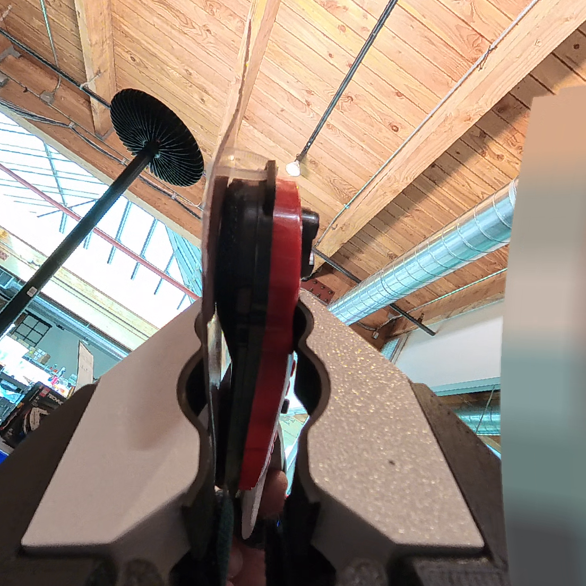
Would the spot at pixel x=13, y=67 be more than 30 feet from the camera in this shot?
1: Yes
2: No
2
How far apart, point to point, are the spot at pixel x=412, y=10 and the spot at pixel x=369, y=491?
1: 9.6 feet
2: 2.1 feet
3: 4.5 feet
1
ok so the spot at pixel x=369, y=491 and the spot at pixel x=412, y=10, which one is further away from the camera in this shot
1: the spot at pixel x=369, y=491
2: the spot at pixel x=412, y=10
2
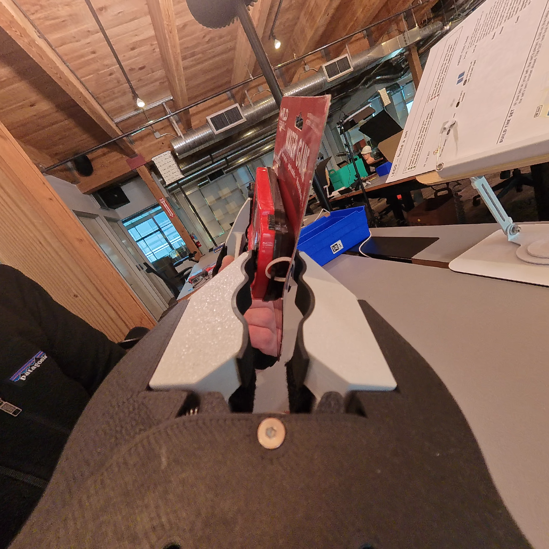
Would the instruction board at x=481, y=89 be more than 0.5 feet from the camera in this shot?
1: Yes
2: No
1
How far apart, point to point, are the blue plastic bin at x=335, y=234 and the spot at pixel x=449, y=337?
1: 2.3 feet
2: 1.6 feet
2
ok so the grey table at x=445, y=312 and the blue plastic bin at x=335, y=234, which one is further away from the camera in this shot
1: the grey table
2: the blue plastic bin
2
